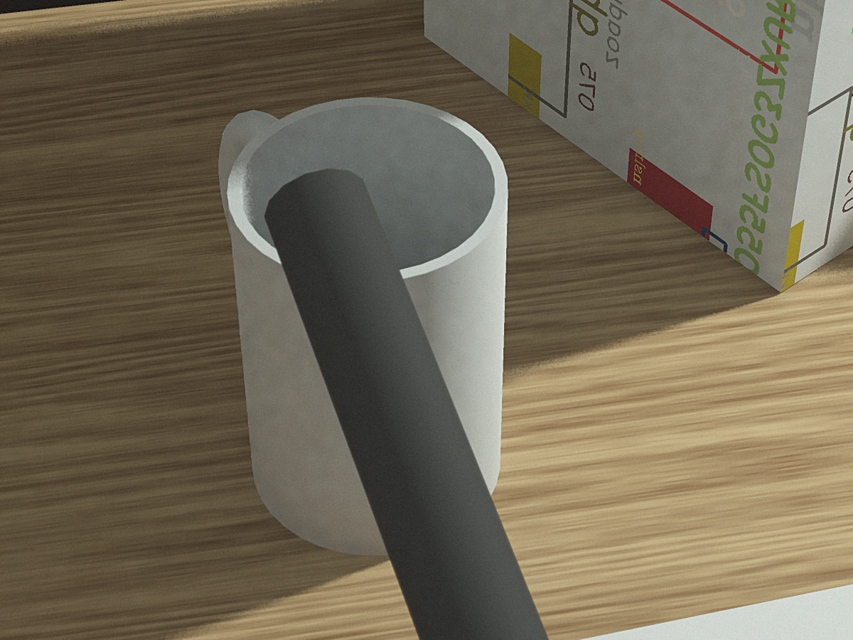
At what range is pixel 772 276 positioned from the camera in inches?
24.39

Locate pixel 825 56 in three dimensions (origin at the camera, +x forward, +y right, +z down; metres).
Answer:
(0.564, 0.104, -0.068)

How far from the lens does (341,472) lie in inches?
20.94

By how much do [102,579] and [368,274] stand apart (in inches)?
6.49

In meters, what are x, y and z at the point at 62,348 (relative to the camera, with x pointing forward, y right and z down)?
(0.607, -0.102, 0.008)

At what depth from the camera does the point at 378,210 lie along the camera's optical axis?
1.819 ft

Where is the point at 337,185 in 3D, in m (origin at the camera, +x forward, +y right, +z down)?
(0.431, -0.018, -0.027)

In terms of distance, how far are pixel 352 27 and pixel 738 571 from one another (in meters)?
0.250

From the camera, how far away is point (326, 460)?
1.740 feet

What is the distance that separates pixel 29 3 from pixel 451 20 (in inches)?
6.17

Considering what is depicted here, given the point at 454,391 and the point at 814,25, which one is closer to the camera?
the point at 454,391

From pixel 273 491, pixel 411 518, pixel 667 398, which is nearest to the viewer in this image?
pixel 411 518

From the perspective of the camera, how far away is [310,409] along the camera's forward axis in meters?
0.519

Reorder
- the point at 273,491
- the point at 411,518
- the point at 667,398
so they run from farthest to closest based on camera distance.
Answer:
1. the point at 667,398
2. the point at 273,491
3. the point at 411,518

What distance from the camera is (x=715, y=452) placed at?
1.895 feet

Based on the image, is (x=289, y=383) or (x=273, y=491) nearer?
(x=289, y=383)

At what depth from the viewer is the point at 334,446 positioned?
526 millimetres

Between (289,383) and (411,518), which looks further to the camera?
(289,383)

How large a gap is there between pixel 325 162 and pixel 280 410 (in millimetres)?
63

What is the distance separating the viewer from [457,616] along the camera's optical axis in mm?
379

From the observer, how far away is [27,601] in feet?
1.782

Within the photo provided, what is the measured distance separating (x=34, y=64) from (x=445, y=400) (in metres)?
0.333

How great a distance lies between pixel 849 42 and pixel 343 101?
0.138 m
